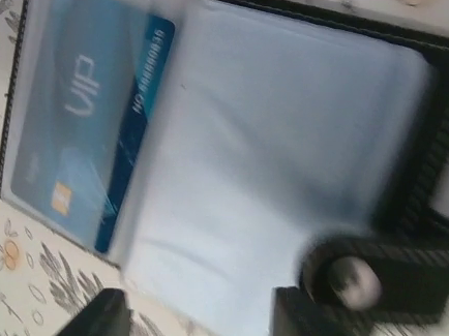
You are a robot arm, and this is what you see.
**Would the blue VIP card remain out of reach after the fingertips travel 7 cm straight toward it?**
yes

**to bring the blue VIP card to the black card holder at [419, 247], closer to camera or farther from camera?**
closer

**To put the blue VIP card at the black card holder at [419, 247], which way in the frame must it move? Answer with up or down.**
down

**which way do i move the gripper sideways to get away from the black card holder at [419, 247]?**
left

